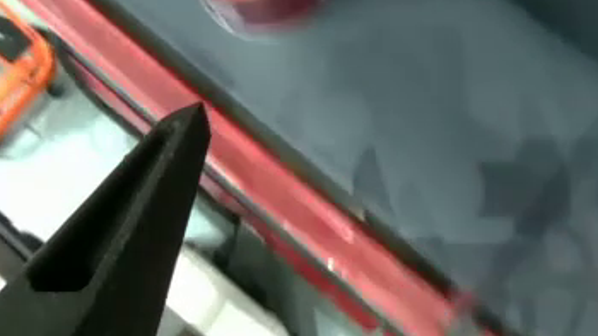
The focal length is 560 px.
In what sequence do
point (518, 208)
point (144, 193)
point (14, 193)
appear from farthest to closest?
point (14, 193) → point (518, 208) → point (144, 193)

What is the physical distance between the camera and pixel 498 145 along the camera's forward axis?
0.810ft

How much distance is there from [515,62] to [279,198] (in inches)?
5.10

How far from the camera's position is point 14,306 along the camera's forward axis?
81 millimetres

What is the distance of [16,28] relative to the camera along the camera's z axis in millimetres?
1291

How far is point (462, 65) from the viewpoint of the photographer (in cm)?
25.6

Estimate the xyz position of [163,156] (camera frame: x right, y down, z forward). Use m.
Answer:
(-0.025, -0.002, 0.109)

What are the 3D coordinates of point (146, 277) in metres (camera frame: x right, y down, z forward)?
(-0.025, 0.018, 0.099)

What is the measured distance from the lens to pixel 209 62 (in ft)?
0.885

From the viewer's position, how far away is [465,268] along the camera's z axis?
237 mm

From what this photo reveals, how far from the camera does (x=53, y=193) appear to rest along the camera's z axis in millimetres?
1220

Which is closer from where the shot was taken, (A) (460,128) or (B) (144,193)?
(B) (144,193)

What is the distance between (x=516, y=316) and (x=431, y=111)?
0.321ft

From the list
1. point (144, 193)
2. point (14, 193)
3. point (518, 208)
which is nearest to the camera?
point (144, 193)

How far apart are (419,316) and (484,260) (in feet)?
0.125

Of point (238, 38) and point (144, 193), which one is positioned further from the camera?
point (238, 38)

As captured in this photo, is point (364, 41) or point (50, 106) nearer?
point (364, 41)

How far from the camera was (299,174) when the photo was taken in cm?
25.5

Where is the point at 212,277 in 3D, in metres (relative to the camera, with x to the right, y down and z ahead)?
(-0.139, 0.183, 0.984)

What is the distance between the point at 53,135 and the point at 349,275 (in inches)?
44.01

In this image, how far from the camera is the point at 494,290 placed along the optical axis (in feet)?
0.767

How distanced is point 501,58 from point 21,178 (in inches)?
46.75
